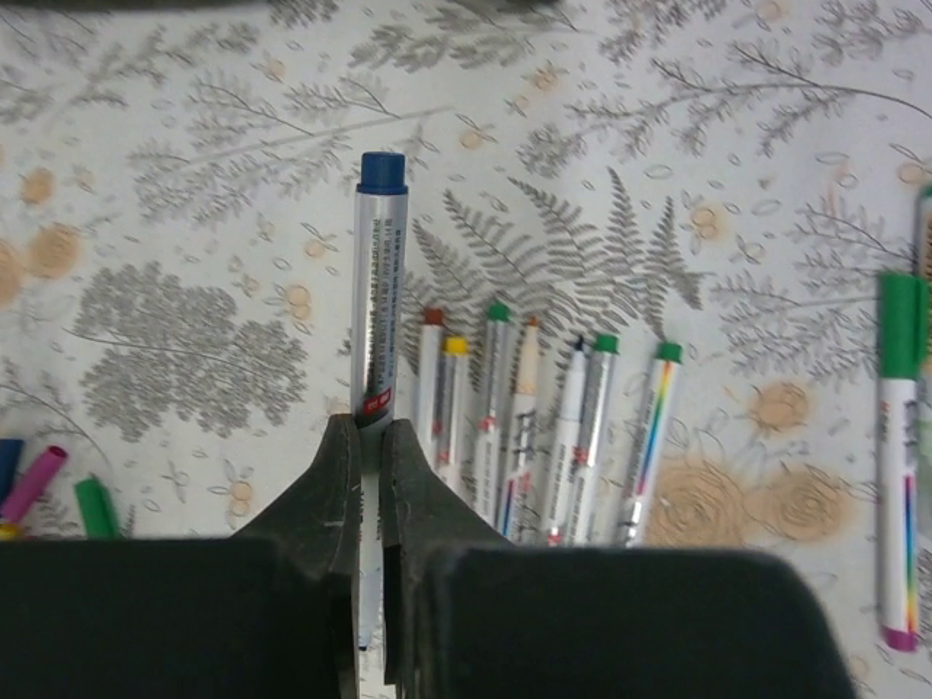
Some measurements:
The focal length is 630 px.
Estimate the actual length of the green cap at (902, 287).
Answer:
3.9 cm
